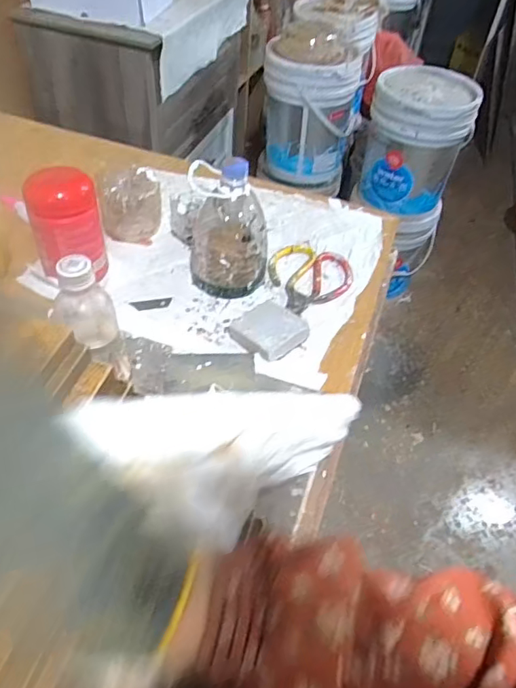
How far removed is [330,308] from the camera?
2.295 ft

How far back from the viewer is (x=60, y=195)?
0.611m

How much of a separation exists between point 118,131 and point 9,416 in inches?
51.50

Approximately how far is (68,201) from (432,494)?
123.4 centimetres

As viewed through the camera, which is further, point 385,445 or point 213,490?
point 385,445

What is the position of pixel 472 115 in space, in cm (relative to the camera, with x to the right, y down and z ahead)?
(62.2, -66.2, 152.3)

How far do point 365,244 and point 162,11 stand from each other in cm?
99.8

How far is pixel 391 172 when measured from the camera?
5.253 ft

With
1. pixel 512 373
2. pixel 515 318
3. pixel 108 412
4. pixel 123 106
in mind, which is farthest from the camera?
pixel 515 318

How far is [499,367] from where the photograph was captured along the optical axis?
1759 mm

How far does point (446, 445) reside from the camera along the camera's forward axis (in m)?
1.553

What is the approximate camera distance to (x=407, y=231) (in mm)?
1771

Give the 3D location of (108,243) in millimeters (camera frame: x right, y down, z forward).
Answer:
(-213, -142, 747)

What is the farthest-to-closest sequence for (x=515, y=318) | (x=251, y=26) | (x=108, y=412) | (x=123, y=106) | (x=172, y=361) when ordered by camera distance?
1. (x=251, y=26)
2. (x=515, y=318)
3. (x=123, y=106)
4. (x=172, y=361)
5. (x=108, y=412)

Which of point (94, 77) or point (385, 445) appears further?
point (385, 445)

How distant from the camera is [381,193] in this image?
166.5cm

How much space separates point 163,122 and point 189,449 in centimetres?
135.9

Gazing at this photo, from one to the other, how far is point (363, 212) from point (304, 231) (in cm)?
12.3

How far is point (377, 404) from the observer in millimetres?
1644

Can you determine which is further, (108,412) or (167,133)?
(167,133)

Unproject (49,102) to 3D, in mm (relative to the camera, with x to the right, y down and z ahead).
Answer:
(-558, -647, 1405)

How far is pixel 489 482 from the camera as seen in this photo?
1.475 metres

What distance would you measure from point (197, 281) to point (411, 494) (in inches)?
40.30
